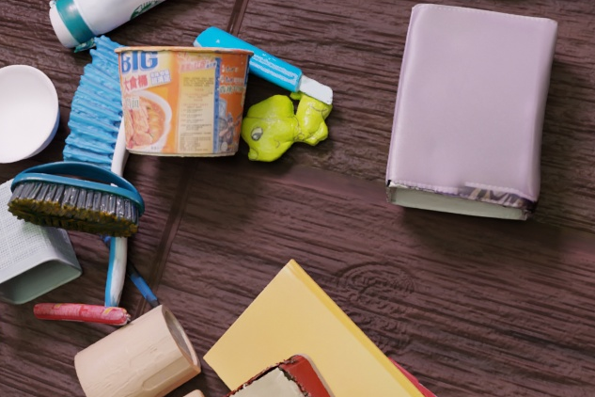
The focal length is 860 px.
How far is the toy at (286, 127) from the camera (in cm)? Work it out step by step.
Opposite edges: (242, 138), (331, 105)
Real size across the view: about 10.5 cm
Size in pixels = sqrt((331 - 242)^2 + (138 - 105)^2) = 95 px
Distance from the camera = focal length * real size / size in pixels = 860 * 10.5 / 95 = 95.1 cm
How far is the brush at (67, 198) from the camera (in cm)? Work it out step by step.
Opposite edges: (10, 185), (144, 207)
Real size across the view: about 14.4 cm
Size in pixels = sqrt((144 - 10)^2 + (207 - 185)^2) = 136 px
Distance from the camera = focal length * real size / size in pixels = 860 * 14.4 / 136 = 91.1 cm
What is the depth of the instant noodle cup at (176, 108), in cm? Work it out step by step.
Opposite edges: (121, 99), (244, 99)
Real size across the view: about 13.3 cm
Size in pixels = 244 - 121 = 123 px
Distance from the camera = focal length * real size / size in pixels = 860 * 13.3 / 123 = 93.0 cm
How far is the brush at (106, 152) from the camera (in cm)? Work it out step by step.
Opposite edges: (99, 36), (104, 304)
Real size across the view: about 30.3 cm
Size in pixels = sqrt((104 - 99)^2 + (304 - 36)^2) = 268 px
Distance from the camera = focal length * real size / size in pixels = 860 * 30.3 / 268 = 97.2 cm
